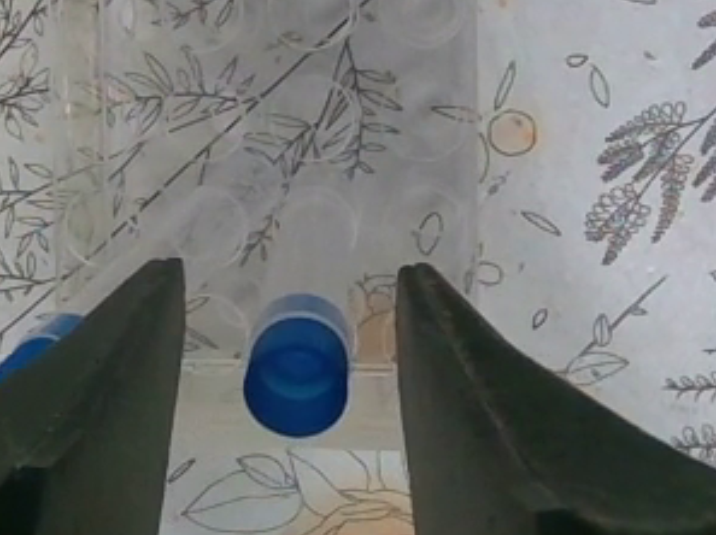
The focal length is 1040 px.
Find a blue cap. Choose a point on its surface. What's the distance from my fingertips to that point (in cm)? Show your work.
Where the fingertips would meet: at (291, 284), depth ≈ 14.9 cm
Blue cap: at (297, 369), depth ≈ 13.3 cm
Forward = object depth - fingertip depth = 13.3 - 14.9 = -1.6 cm
Right of the fingertips ≈ 0.1 cm
Down from the fingertips ≈ 0.9 cm
Total distance = √(forward² + right² + down²) = √((-1.6)² + 0.1² + 0.9²) = 1.8 cm
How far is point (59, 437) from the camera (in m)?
0.08
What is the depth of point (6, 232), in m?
0.22
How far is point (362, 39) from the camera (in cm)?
20.6
